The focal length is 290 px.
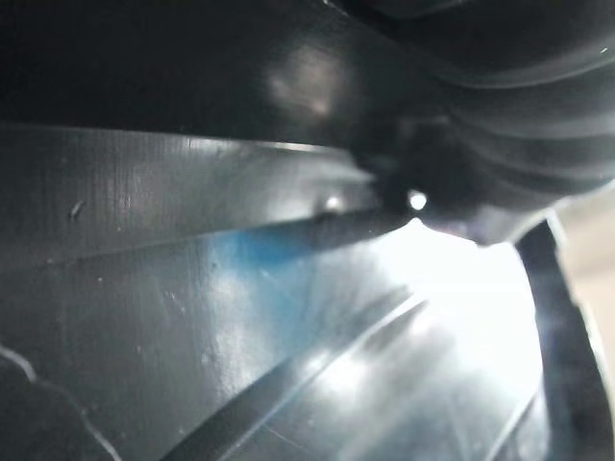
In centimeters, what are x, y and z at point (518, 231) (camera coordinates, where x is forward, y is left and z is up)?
(11.9, -8.1, 0.3)

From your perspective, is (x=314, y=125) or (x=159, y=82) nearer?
(x=159, y=82)

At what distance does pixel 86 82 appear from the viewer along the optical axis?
6.3cm

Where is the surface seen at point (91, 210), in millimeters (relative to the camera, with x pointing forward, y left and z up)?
(70, 54, 7)

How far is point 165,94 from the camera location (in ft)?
0.24

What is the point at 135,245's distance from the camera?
77 millimetres

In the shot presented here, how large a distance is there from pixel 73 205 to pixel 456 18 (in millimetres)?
90

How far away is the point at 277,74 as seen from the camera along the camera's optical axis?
0.07 m

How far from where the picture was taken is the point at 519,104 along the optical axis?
0.07 metres

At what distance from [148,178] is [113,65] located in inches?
1.05

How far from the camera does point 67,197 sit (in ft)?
0.22

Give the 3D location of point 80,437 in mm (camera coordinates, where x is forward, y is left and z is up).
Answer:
(63, 52, -43)

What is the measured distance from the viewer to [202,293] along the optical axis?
0.286ft

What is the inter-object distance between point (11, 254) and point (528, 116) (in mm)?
120

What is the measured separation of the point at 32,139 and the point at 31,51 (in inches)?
0.73

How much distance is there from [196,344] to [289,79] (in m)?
0.08

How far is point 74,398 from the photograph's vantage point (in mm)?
64

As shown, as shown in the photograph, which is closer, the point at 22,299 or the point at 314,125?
the point at 22,299

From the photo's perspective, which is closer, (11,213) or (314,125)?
(11,213)

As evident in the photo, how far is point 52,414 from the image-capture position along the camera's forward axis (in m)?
0.06

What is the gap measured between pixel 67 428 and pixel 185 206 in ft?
0.19
